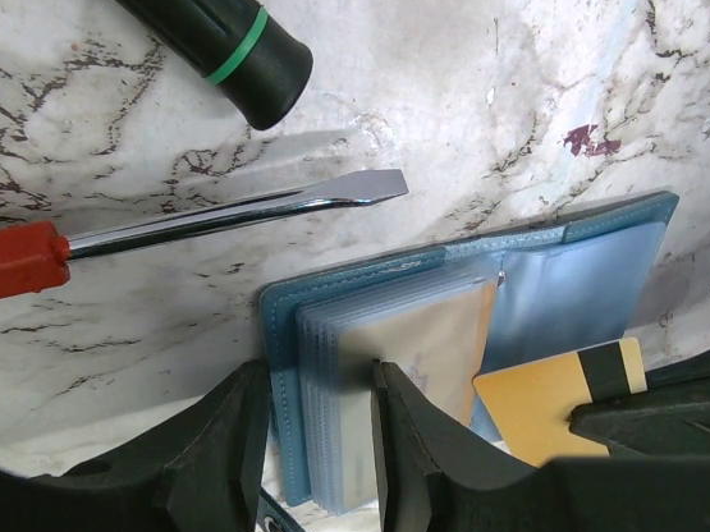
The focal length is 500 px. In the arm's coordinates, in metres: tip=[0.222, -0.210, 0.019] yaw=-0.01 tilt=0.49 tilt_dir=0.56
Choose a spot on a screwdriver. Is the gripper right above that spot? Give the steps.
Screwdriver: pixel (12, 261)
Spot straight below the gripper: (319, 372)
Gap right in the image: about -0.062 m
Gap up in the image: about 0.057 m
Image right, in the arm's axes = (cos(yaw), sin(yaw)) = (cos(-0.01), sin(-0.01)) = (1.000, -0.010)
Image up, in the arm's axes = (-sin(yaw), cos(yaw)) = (0.010, 1.000)
Move = gap right * image right + gap up * image up = -0.062 * (1.000, -0.010) + 0.057 * (0.010, 1.000) = (-0.061, 0.058) m
Goal = tip + move = (0.222, -0.210) + (-0.061, 0.058) = (0.161, -0.152) m
Length of the move = sqrt((-0.061)^2 + 0.058^2) = 0.084 m
Lined up (within 0.02 m)? 0.084 >= 0.02, so no
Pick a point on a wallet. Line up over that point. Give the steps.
Wallet: pixel (532, 293)
Spot straight below the gripper: (319, 372)
Gap right in the image: about 0.078 m
Gap up in the image: about 0.008 m
Image right, in the arm's axes = (cos(yaw), sin(yaw)) = (cos(-0.01), sin(-0.01)) = (1.000, -0.010)
Image up, in the arm's axes = (-sin(yaw), cos(yaw)) = (0.010, 1.000)
Move = gap right * image right + gap up * image up = 0.078 * (1.000, -0.010) + 0.008 * (0.010, 1.000) = (0.078, 0.007) m
Goal = tip + move = (0.222, -0.210) + (0.078, 0.007) = (0.300, -0.203) m
Length of the move = sqrt(0.078^2 + 0.007^2) = 0.078 m
Already lined up (within 0.02 m)? 0.078 >= 0.02, so no
